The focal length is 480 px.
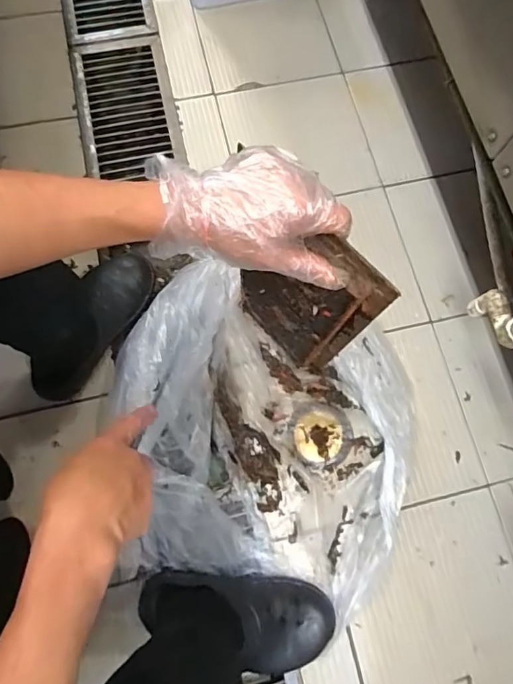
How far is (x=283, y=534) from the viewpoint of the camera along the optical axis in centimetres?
85.2

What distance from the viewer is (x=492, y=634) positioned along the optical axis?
33.02 inches

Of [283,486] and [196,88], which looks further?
[196,88]

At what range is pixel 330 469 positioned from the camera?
873 mm

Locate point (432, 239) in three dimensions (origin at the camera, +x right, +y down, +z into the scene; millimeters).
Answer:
(364, -217, 980)

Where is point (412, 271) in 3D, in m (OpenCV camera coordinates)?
(0.315, -0.148, 0.968)

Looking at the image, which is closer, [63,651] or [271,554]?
[63,651]

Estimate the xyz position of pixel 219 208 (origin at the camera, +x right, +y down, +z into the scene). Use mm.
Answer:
(-30, -113, 388)

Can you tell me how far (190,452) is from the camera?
84.5 centimetres

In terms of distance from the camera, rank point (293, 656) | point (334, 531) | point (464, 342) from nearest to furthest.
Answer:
1. point (293, 656)
2. point (334, 531)
3. point (464, 342)

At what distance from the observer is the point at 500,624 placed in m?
0.840

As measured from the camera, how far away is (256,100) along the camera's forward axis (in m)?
1.048

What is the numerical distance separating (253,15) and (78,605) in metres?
1.261

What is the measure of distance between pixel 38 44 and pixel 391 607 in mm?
1375

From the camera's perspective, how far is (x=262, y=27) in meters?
1.124

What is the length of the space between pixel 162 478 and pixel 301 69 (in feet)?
3.362

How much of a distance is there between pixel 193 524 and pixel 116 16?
116.5 cm

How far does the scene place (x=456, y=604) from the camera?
2.777 feet

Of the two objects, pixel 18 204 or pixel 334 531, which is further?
pixel 334 531

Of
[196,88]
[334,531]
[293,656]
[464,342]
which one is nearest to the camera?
[293,656]

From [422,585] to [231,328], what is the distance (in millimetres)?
534

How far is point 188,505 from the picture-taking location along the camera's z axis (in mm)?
794

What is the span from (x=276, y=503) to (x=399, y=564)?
0.744 ft
